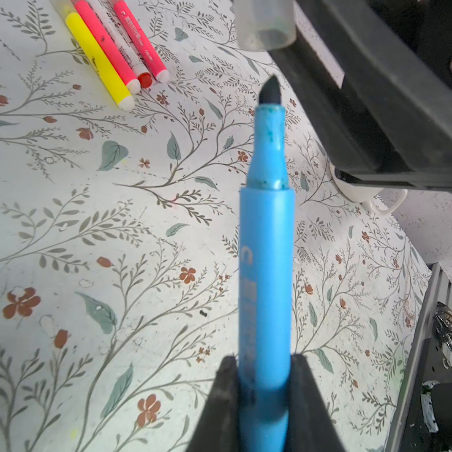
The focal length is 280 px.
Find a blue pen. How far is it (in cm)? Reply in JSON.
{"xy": [265, 196], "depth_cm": 6.8}
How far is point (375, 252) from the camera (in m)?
0.450
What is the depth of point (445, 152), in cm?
7.6
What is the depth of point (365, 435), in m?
0.277
